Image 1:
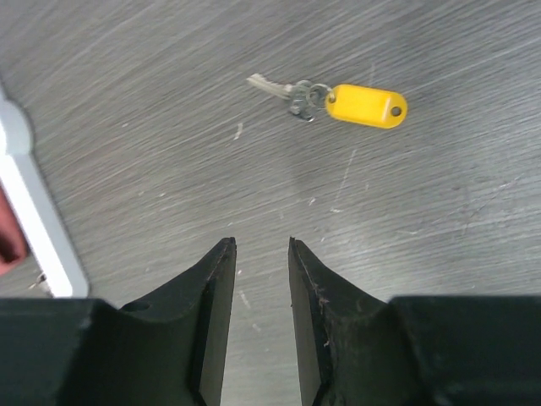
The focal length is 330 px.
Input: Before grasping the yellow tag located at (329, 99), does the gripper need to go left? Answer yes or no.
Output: No.
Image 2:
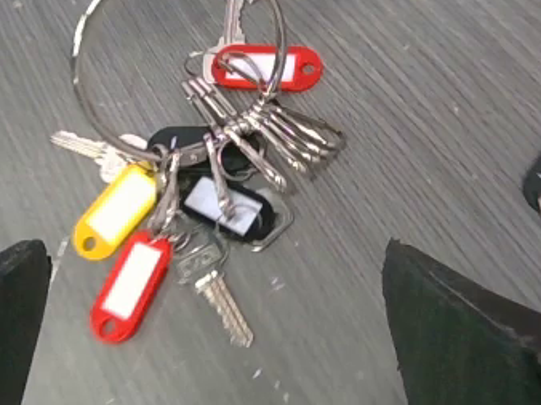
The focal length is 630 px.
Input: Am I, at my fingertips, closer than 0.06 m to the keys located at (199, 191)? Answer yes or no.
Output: No.
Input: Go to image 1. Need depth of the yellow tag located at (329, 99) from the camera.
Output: The estimated depth of the yellow tag located at (329, 99) from the camera is 0.209 m.
